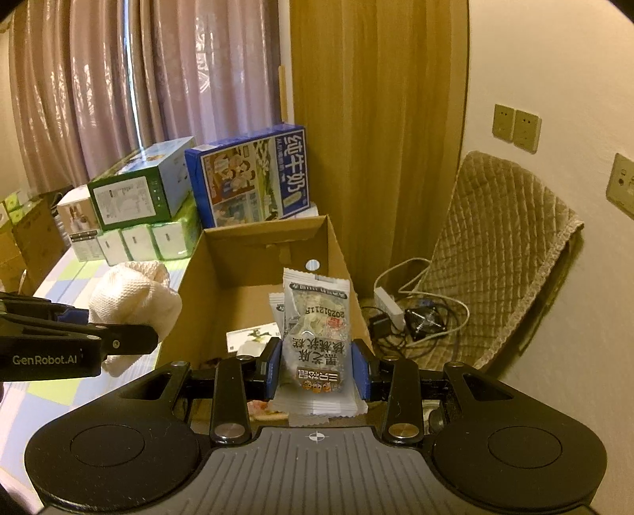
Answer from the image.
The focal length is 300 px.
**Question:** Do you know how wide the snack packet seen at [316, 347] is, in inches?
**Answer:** about 1.2 inches

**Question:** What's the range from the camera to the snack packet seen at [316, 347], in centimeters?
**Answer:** about 13.5 centimeters

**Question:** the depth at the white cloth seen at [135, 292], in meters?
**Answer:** about 0.145 meters

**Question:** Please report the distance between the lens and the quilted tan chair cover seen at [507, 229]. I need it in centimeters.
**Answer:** about 56.4 centimeters

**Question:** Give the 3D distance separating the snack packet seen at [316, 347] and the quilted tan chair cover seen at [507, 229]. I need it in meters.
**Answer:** about 0.621 meters

